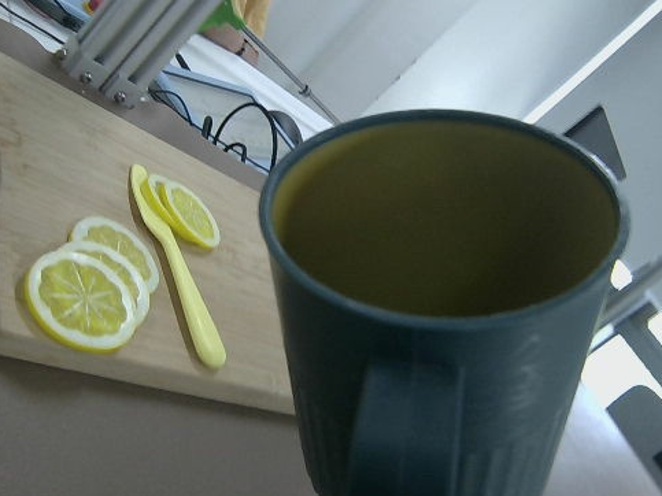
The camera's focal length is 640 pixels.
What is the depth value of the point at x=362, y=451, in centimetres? approximately 10.8 centimetres
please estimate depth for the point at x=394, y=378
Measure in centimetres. approximately 11.6 centimetres
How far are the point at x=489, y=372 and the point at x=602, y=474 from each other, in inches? approximately 39.3 inches
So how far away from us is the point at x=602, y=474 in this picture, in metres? approximately 0.979 metres
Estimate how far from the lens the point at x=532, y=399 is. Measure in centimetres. approximately 12.5 centimetres
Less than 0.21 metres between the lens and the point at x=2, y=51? no
